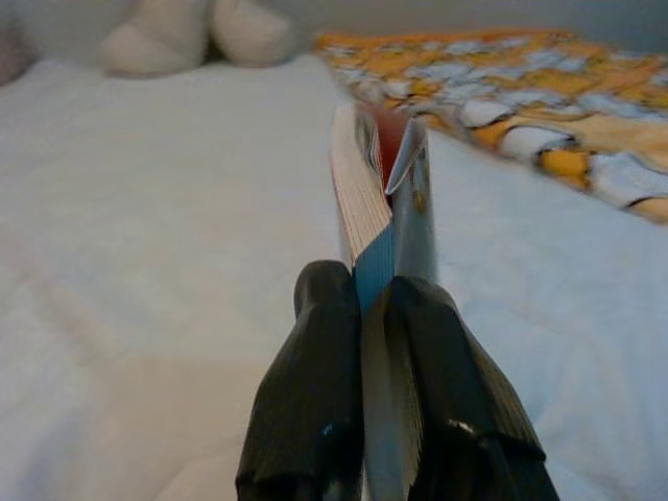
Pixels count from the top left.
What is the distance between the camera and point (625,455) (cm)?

26.7 cm.

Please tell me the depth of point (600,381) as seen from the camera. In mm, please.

298 mm.

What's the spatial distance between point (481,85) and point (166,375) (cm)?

80.5 cm.

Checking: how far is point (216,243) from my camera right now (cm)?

44.0 cm.

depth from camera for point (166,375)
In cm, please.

30.4 cm.

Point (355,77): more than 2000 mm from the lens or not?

No.

